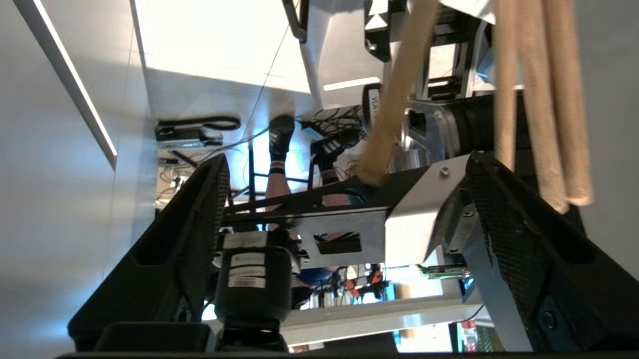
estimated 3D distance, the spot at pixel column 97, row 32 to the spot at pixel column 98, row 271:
385 millimeters
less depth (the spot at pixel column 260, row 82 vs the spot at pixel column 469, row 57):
The spot at pixel column 469, row 57
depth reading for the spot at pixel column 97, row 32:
483 millimeters
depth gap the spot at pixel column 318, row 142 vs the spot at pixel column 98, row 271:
1007 millimeters
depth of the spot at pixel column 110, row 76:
569 millimeters
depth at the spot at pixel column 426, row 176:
339 millimeters
